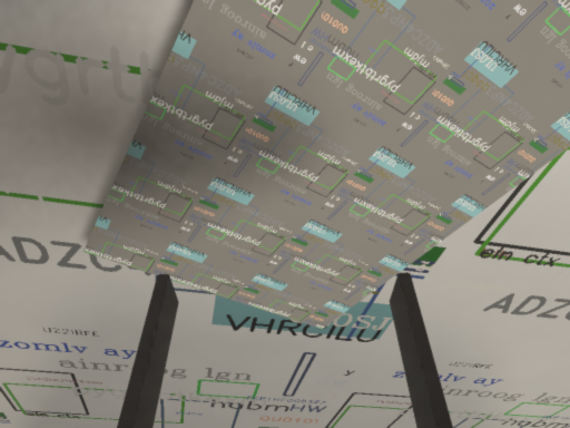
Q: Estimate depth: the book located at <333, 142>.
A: The range from the camera to the book located at <333, 142> is 17.6 cm.
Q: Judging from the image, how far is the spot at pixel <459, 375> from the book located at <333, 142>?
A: The actual distance between the spot at pixel <459, 375> and the book located at <333, 142> is close to 29.7 cm.
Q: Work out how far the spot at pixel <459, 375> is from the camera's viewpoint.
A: Seen from the camera, the spot at pixel <459, 375> lies at a depth of 37.0 cm.
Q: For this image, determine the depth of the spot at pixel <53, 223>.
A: Along the camera's viewing axis, the spot at pixel <53, 223> is 22.4 cm out.
